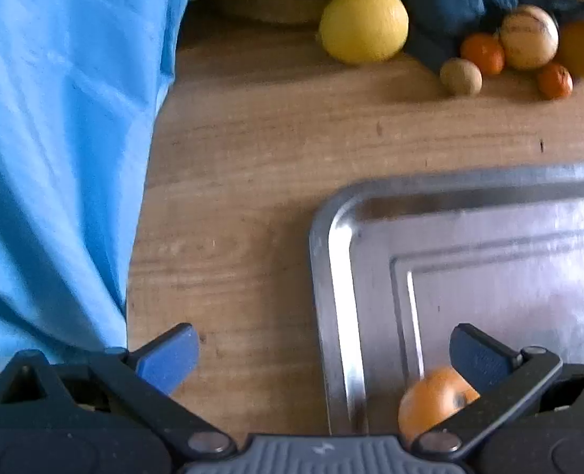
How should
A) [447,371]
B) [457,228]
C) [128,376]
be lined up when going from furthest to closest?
[457,228] → [447,371] → [128,376]

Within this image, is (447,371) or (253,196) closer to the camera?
(447,371)

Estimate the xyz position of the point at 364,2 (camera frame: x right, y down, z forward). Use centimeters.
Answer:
(4.4, -15.1, 21.7)

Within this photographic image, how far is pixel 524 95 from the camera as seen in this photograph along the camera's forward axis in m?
0.241

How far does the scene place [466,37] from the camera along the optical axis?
0.238m

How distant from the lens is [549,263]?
0.204m

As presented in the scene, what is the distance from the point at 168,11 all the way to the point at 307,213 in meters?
0.163

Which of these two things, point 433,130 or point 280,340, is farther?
point 433,130

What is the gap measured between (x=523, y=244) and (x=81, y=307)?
0.833 ft

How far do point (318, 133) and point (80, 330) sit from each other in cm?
19.5

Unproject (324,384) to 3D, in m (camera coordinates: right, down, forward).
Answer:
(0.016, 0.074, 0.187)

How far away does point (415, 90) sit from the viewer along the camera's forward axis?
0.817ft

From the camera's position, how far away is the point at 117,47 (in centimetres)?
18.0

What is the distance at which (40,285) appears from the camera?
179 millimetres

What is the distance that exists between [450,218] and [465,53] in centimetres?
12.4

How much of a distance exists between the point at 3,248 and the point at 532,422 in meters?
0.216

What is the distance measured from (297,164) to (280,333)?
102mm

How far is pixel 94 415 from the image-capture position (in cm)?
6.2

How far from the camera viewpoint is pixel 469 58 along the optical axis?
0.774 ft

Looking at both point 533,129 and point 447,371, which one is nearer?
point 447,371

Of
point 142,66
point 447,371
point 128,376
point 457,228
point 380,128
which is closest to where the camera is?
point 128,376

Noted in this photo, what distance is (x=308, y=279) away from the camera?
21.8cm

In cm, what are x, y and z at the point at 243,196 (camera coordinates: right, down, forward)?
(-3.0, -2.4, 23.7)
